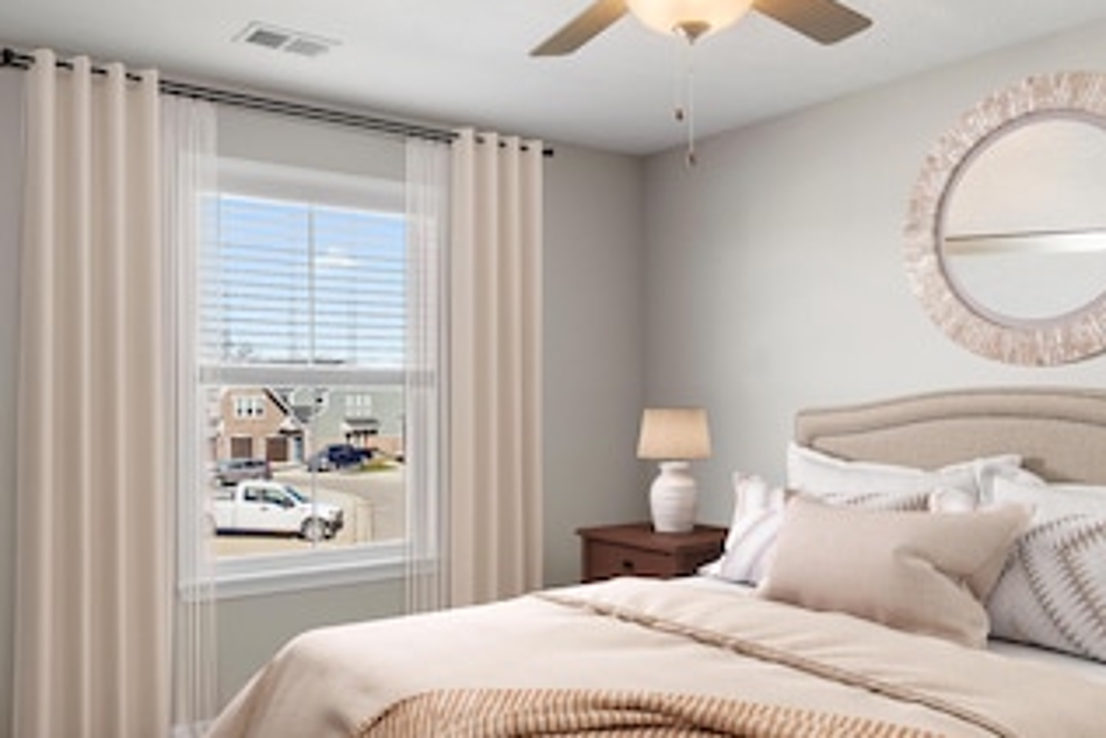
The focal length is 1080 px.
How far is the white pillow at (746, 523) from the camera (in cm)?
346.0
